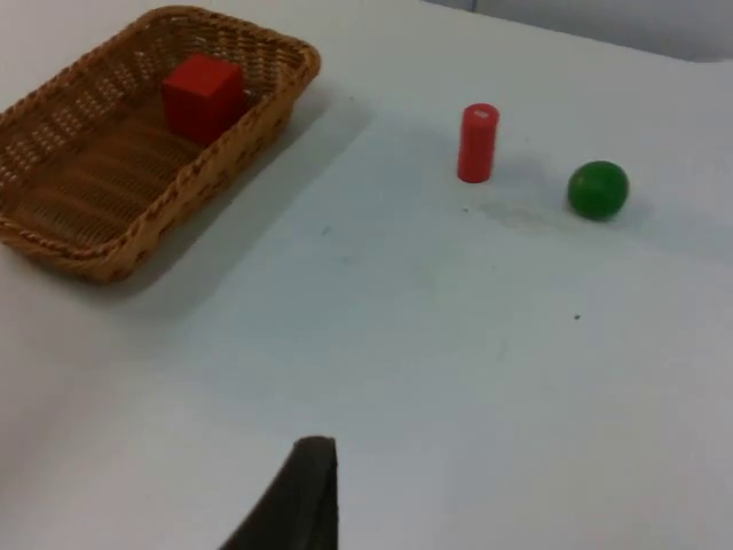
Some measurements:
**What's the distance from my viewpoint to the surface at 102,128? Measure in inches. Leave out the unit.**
24.6

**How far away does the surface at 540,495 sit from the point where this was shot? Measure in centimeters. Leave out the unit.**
40.3

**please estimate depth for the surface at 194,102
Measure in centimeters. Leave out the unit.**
57.5

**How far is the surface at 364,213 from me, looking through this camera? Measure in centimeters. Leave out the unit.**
56.3

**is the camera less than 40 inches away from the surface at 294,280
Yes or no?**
yes

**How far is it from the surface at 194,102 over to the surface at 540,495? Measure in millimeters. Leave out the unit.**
402

